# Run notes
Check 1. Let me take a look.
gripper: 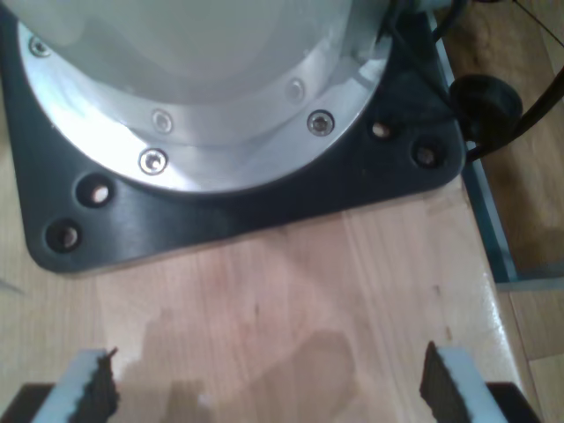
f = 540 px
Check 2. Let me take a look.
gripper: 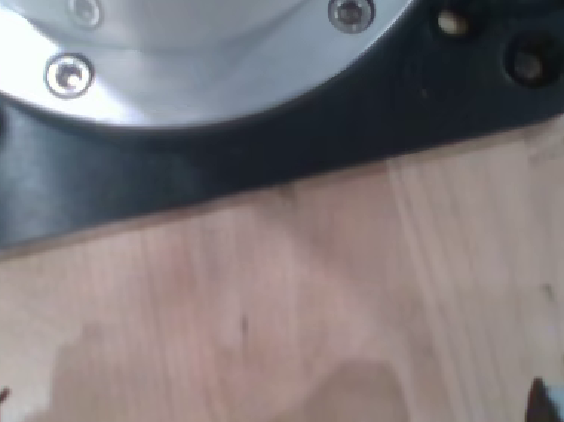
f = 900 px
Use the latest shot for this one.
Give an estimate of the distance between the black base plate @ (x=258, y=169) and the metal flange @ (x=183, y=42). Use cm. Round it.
3
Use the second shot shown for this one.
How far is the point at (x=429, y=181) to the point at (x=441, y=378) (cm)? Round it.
4
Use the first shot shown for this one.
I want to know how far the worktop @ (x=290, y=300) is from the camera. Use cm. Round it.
18
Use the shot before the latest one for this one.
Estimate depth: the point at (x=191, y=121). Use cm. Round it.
16
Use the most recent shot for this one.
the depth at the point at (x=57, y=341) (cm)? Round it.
18
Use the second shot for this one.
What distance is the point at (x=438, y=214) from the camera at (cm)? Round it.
18
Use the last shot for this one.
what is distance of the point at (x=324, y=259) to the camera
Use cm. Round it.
18
